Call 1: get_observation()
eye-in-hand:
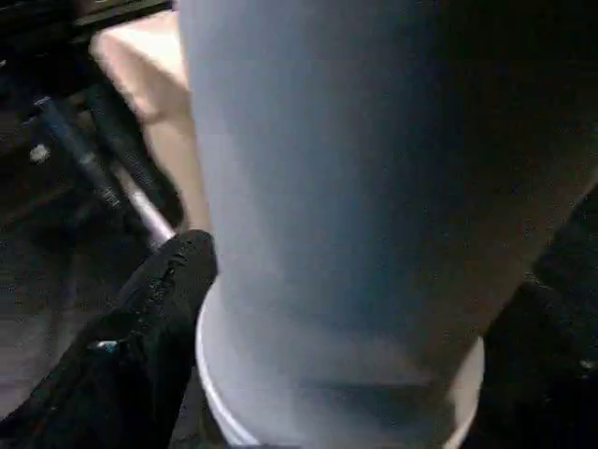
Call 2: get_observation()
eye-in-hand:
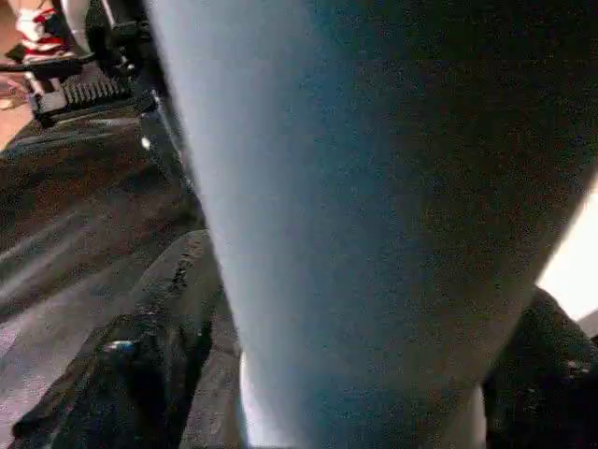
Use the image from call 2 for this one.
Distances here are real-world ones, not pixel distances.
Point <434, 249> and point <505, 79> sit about 2 cm from each other.
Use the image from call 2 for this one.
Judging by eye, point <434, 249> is 5 cm from the camera.
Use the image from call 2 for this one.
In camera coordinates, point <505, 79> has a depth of 4 cm.
